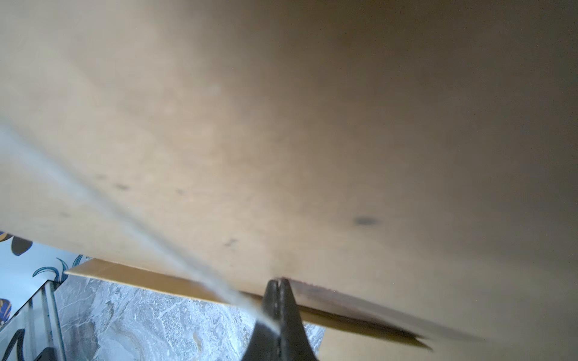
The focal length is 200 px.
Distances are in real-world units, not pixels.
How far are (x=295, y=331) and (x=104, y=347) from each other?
0.474 m

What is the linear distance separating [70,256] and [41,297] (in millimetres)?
91

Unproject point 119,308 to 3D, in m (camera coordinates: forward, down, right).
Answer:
(0.384, 0.235, -0.306)

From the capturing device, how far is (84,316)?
40.2 centimetres

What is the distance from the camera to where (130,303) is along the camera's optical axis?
0.382 m

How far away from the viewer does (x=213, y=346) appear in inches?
11.32

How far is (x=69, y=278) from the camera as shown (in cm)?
49.2

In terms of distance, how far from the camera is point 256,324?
6.8 centimetres

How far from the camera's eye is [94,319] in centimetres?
38.9

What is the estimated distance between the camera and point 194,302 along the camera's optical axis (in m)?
0.339

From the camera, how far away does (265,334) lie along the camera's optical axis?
6.4 cm

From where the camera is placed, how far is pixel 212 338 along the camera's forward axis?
29.4 centimetres

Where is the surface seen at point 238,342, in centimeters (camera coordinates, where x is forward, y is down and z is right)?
(27.9, 21.4, -5.7)

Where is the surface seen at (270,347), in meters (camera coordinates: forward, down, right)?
(0.060, 0.047, -0.003)
